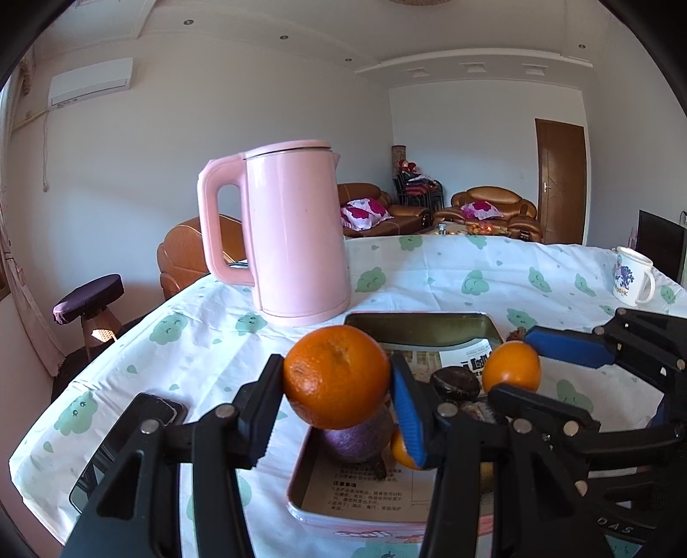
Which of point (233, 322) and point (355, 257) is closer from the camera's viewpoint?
point (233, 322)

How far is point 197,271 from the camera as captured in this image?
1.35 m

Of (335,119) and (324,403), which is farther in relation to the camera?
(335,119)

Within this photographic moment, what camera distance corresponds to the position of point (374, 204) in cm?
310.1

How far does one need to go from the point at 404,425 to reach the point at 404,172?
442.6cm

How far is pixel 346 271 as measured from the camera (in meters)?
0.37

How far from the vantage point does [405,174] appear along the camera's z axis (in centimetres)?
384.6

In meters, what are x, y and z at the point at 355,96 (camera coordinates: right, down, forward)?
(0.304, -3.063, 3.229)

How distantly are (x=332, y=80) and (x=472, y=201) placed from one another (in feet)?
8.90

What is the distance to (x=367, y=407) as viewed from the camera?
94 mm

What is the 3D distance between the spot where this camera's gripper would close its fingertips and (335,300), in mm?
221

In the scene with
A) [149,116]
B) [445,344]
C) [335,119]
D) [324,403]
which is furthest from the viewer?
[335,119]

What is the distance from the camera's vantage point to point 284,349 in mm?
290

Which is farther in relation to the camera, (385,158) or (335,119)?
(385,158)

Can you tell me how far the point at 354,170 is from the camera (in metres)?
3.54

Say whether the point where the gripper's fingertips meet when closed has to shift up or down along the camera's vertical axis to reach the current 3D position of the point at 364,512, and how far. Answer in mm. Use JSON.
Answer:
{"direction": "down", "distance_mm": 99}

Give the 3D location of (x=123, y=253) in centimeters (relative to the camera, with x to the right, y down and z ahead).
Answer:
(-173.7, -32.9, 160.8)

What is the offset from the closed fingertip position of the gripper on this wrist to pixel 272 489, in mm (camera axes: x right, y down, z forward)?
(-43, 98, 6)

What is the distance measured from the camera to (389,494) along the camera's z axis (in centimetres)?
12.9

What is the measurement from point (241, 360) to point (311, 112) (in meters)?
3.42

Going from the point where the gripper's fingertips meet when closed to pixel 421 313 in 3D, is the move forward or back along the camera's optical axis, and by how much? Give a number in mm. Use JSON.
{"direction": "forward", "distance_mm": 119}

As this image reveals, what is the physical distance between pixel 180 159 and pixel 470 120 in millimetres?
4165

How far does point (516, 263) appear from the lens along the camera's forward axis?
0.41 m

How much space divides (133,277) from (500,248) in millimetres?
2384

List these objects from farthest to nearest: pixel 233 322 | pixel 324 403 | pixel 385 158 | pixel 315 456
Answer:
pixel 385 158 → pixel 233 322 → pixel 315 456 → pixel 324 403

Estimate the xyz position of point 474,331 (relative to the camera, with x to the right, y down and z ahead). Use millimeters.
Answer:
(142, 39, 242)

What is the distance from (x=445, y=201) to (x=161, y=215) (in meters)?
4.13
